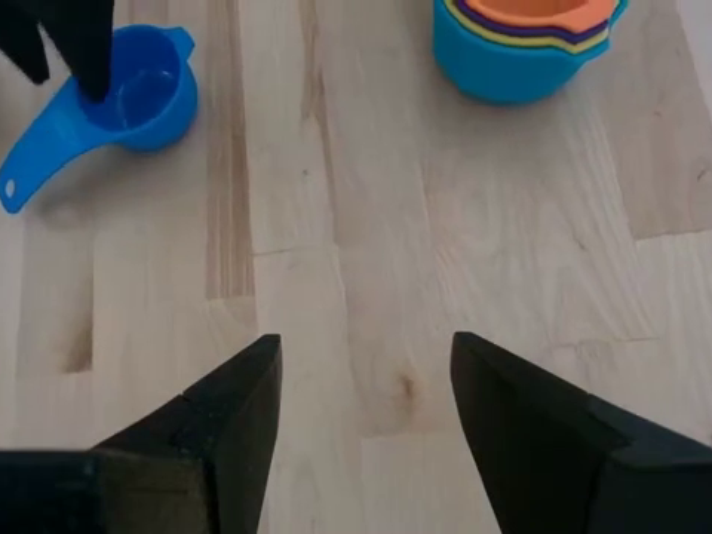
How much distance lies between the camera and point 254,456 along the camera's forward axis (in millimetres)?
78

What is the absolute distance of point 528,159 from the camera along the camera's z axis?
0.821ft

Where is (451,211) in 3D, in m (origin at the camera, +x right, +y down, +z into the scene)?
(0.048, -0.028, 0.248)

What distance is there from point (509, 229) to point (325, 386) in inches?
4.70

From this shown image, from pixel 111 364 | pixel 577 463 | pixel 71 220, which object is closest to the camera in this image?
pixel 577 463

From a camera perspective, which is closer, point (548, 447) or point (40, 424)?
point (548, 447)

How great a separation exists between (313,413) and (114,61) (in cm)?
22.4

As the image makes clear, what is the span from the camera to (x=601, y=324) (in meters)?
0.230

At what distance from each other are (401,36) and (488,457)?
0.811 ft

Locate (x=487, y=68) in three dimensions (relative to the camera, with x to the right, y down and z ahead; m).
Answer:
(0.060, -0.092, 0.227)

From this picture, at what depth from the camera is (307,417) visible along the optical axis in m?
0.232

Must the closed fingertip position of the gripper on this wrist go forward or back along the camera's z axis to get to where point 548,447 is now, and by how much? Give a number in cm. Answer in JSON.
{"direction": "back", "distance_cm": 3.9}

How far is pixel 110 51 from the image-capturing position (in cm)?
23.5

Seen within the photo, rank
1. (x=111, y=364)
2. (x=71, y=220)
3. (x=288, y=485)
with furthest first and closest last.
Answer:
(x=71, y=220) > (x=111, y=364) > (x=288, y=485)

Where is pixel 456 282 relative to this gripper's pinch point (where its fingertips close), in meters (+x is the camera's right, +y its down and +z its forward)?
(0.047, -0.012, 0.131)

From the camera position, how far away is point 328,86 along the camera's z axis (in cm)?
27.1

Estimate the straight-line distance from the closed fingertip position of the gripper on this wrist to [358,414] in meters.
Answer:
0.132

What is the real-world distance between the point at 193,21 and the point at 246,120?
0.081 m

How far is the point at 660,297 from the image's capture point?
0.230 m

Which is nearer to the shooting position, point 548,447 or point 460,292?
point 548,447

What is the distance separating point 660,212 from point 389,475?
17.9cm

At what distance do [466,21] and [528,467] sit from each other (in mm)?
193

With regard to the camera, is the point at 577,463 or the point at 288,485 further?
the point at 288,485

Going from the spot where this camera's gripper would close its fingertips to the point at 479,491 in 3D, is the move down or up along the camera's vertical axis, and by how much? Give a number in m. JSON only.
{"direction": "down", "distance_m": 0.082}

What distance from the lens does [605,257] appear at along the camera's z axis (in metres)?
0.236

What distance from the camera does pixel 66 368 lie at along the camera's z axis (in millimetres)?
249

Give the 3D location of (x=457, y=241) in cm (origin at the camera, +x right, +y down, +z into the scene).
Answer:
(5.0, -1.3, 24.5)
